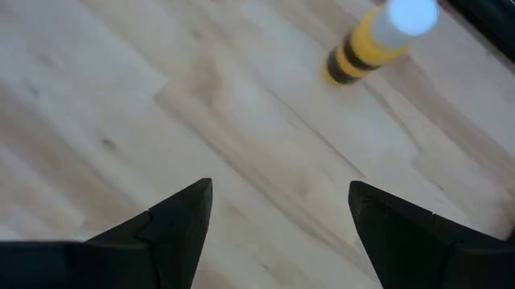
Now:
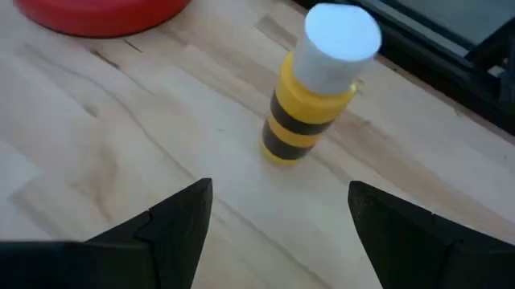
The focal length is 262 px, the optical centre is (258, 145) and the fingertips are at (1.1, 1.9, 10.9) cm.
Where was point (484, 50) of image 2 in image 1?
out of view
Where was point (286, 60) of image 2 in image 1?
[368, 14]
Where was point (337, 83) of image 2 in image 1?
[398, 44]
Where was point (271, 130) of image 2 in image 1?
[337, 61]
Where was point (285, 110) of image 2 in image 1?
[353, 51]
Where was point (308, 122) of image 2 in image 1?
[367, 62]
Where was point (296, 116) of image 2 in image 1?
[360, 58]
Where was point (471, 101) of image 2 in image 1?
[502, 43]
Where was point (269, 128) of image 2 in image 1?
[335, 59]
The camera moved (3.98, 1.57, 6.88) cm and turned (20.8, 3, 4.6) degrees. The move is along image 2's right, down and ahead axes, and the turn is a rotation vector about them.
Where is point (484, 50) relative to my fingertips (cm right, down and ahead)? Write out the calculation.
Match in image 1: out of view, so can't triangulate
Depth ≈ 22.5 cm
Right of the camera ≈ 19.7 cm
Down from the camera ≈ -8.3 cm
Offset = (right, down, depth) − fingertips = (19.7, -8.3, 22.5) − (1.1, 1.9, 10.9) = (18.6, -10.2, 11.6) cm
Between the fingers? no
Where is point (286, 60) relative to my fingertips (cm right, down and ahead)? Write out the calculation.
Match in image 1: (368, 14)
Lens distortion: small
Corrected for the turn = (368, 14) rotated by (-20.8, -3, -4.6) degrees = (336, 113)
Shift in y = 113 − 60 = 53 px
Pixels from centre = 113 − 145 = -32 px
Depth = (focal length × move down − pixels from centre × move ahead) / shift = (262 × 1.57 − (-32) × 6.88) / 53 = (411.34 − (-220.16)) / 53 = 631.5 / 53 = 11.9 cm
Right of the camera = (x − centre x) × depth / focal length = (286 − 258) × 11.9 / 262 = 1.3 cm
Down from the camera = (y − centre y) × depth / focal length = (60 − 145) × 11.9 / 262 = -3.9 cm
Offset = (right, down, depth) − fingertips = (1.3, -3.9, 11.9) − (1.1, 1.9, 10.9) = (0.2, -5.8, 1.0) cm
Between the fingers? no
